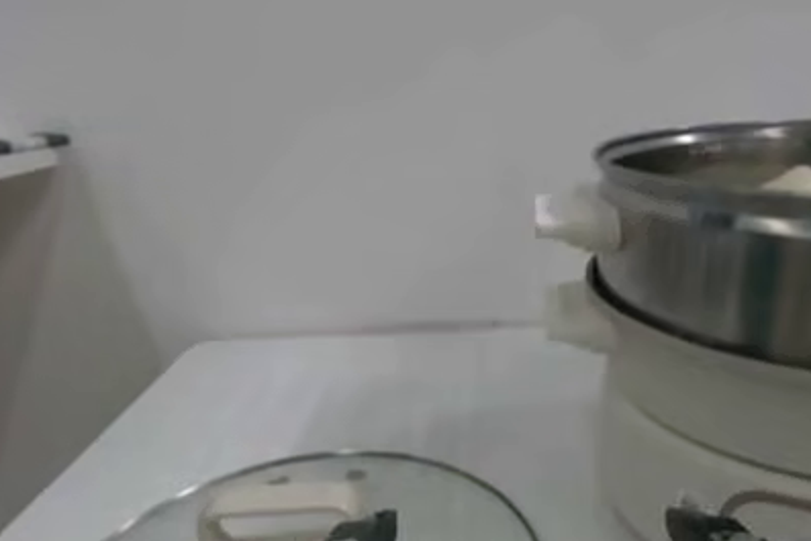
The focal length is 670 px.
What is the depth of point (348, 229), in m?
0.69
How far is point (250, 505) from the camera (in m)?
0.35
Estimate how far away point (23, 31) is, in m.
0.61
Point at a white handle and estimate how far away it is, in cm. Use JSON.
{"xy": [577, 219], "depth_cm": 35.3}
